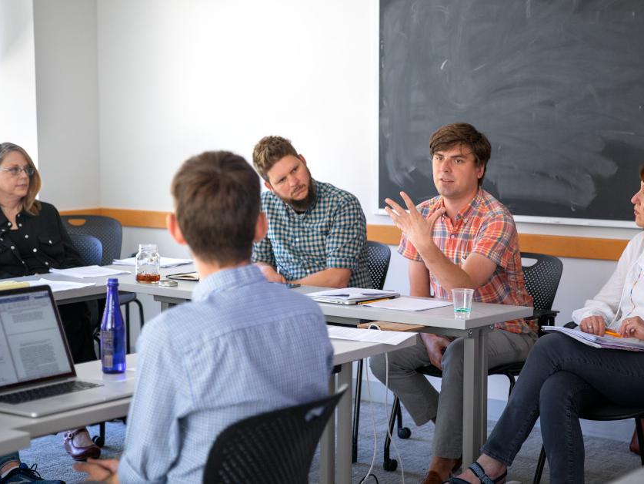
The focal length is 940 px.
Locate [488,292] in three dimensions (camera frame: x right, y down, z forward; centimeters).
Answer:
(66, 20, 369)

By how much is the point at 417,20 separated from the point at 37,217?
211cm

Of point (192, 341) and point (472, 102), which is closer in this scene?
point (192, 341)

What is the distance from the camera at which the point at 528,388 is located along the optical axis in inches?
125

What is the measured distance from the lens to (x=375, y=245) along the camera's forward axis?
14.4 feet

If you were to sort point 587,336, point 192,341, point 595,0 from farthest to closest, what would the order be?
1. point 595,0
2. point 587,336
3. point 192,341

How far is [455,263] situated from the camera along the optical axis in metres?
3.70

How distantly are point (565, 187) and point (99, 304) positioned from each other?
2372mm

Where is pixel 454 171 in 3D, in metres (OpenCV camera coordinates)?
(0.53, -0.28, 3.75)

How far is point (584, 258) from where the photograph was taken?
4.33m

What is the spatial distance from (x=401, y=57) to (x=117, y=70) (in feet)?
6.74

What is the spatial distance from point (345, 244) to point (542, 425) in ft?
3.96

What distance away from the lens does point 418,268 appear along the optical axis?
3872mm

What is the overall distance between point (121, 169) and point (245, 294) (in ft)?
14.2

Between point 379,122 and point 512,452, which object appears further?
point 379,122

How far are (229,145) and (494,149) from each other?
1.68m

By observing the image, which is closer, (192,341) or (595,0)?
(192,341)

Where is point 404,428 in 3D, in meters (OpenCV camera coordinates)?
(0.39, 0.88, 4.44)

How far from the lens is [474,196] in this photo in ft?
12.5

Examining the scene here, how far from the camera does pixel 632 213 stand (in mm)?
4153

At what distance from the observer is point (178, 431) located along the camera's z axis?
179cm

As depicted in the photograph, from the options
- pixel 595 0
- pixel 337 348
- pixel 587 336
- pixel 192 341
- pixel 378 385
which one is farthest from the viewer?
pixel 378 385

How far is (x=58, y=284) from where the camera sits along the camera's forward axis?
3847 mm
